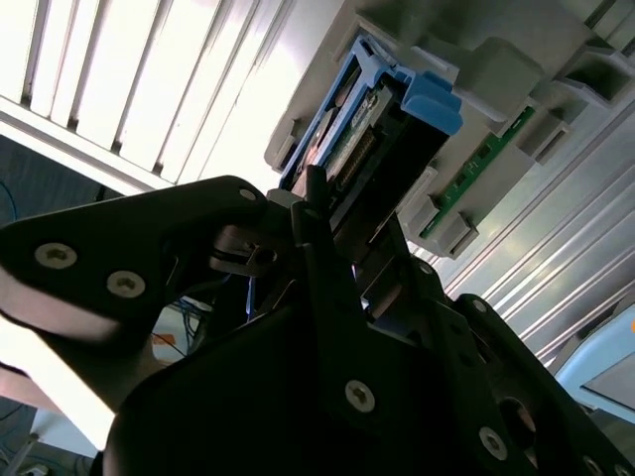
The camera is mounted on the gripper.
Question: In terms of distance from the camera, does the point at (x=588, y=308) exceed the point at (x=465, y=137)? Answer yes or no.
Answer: Yes

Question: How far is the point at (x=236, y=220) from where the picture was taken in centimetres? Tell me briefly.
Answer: Maybe 10.4 centimeters.

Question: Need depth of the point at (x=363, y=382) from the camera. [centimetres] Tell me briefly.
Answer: It's about 7.0 centimeters away.

